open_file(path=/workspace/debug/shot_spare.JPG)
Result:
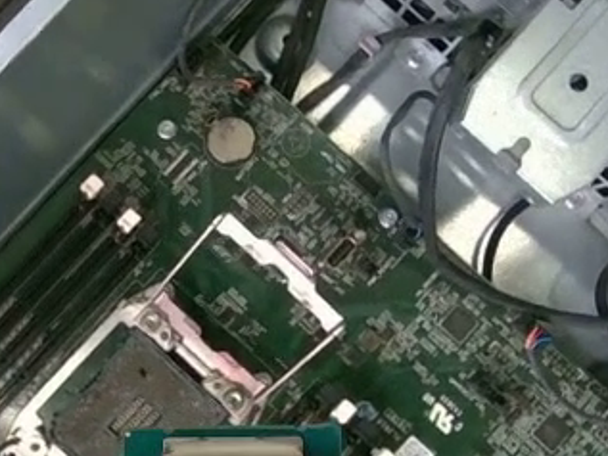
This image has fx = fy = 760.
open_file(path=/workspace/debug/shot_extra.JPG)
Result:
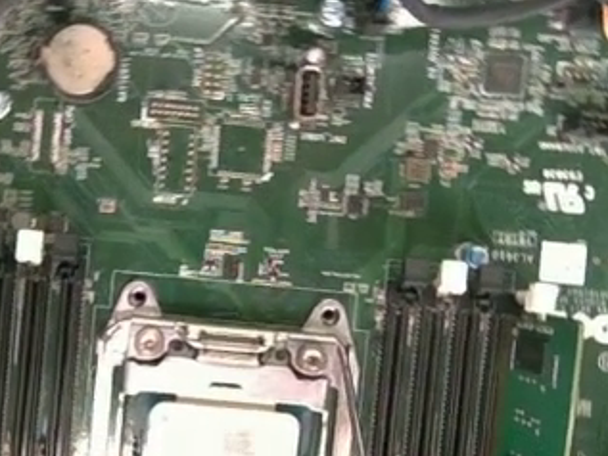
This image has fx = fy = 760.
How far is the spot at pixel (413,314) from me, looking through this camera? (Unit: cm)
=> 22.4
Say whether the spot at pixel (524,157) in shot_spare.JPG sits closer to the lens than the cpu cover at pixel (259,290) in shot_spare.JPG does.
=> yes
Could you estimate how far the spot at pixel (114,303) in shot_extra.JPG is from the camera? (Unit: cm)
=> 21.6
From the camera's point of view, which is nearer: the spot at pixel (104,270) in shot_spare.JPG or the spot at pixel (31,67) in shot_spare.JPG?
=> spot at pixel (31,67) in shot_spare.JPG
